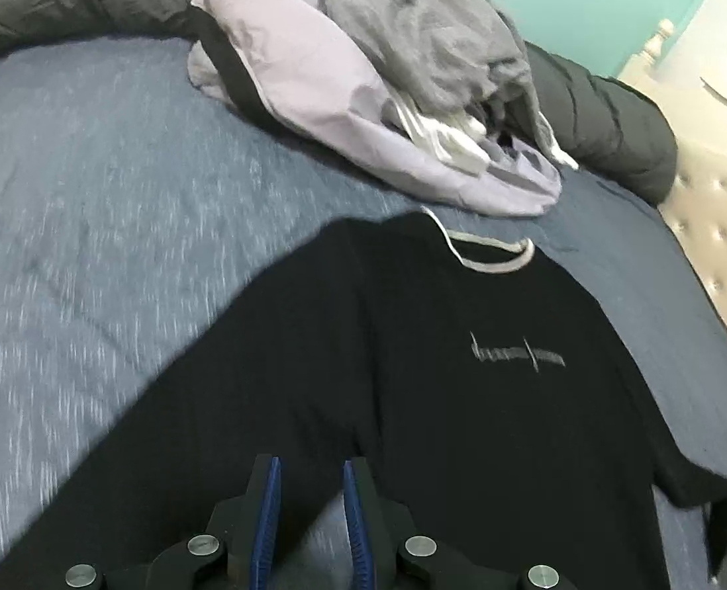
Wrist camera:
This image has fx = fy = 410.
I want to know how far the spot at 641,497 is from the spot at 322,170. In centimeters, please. Just about 49.9 centimeters.
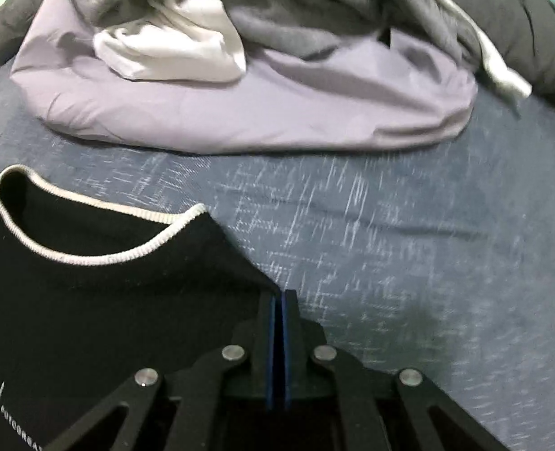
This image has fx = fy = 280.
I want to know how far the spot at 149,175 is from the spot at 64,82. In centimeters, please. Just about 12.7 centimeters.
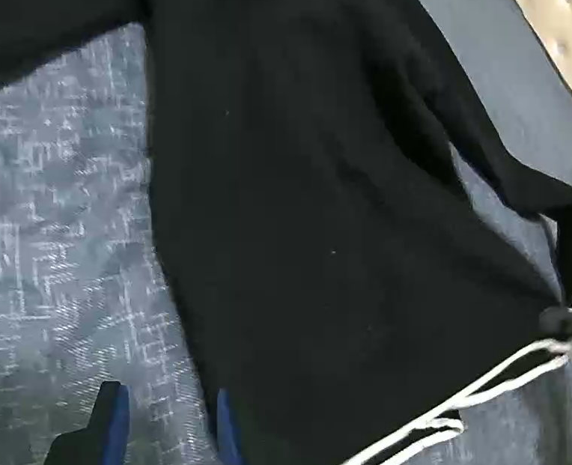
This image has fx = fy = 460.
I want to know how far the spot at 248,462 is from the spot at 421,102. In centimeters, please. Just about 40.1 centimeters.
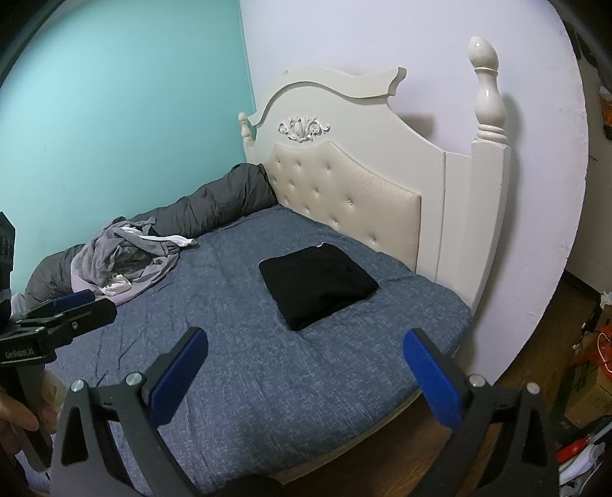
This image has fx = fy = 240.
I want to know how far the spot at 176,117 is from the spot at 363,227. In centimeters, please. Just about 120.6 centimeters.
